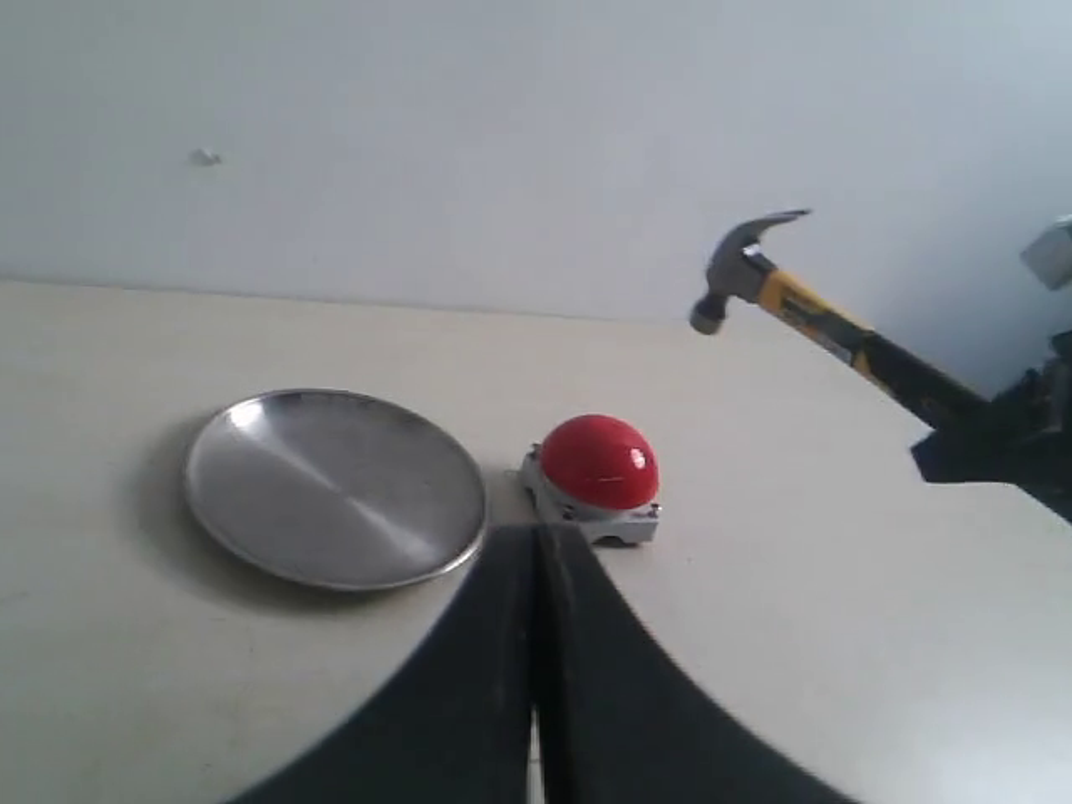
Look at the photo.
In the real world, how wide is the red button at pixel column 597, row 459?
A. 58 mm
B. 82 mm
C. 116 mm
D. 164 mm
B
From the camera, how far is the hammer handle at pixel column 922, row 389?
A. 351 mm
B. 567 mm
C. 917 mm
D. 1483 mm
A
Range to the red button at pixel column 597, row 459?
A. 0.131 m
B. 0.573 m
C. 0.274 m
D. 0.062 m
B
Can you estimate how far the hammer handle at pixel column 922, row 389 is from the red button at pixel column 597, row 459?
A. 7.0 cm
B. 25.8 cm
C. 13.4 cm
B
